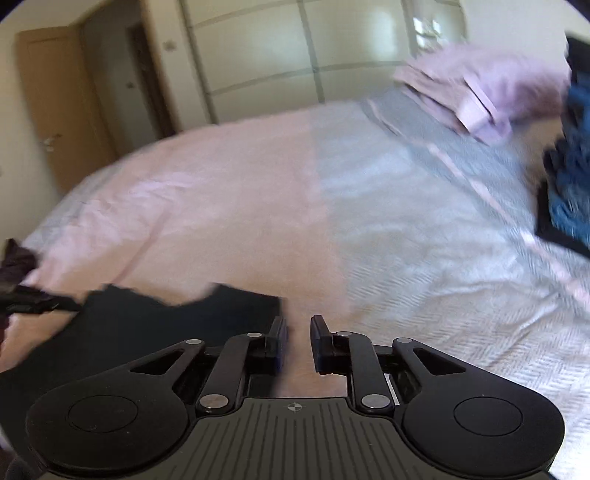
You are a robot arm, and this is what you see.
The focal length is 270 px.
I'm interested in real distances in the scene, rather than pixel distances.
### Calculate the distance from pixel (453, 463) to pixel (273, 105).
about 2.37 metres

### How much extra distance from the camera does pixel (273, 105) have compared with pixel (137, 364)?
about 1.95 metres

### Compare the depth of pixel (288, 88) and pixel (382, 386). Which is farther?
pixel (288, 88)

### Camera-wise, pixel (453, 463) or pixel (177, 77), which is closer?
pixel (453, 463)

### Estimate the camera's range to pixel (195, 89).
about 1.89 metres

